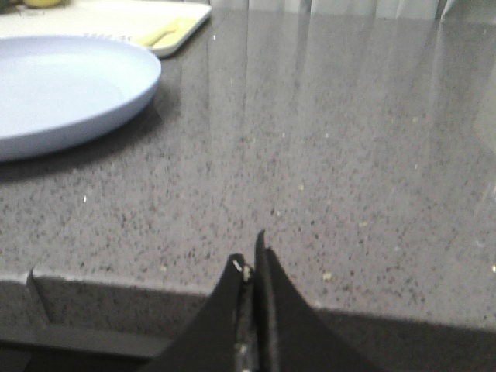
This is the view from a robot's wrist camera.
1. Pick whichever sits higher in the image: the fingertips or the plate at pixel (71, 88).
the plate at pixel (71, 88)
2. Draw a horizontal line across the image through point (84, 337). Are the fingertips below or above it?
above
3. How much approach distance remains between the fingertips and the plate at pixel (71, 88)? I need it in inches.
roughly 10.5 in
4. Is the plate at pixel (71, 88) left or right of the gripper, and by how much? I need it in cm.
16.8 cm to the left
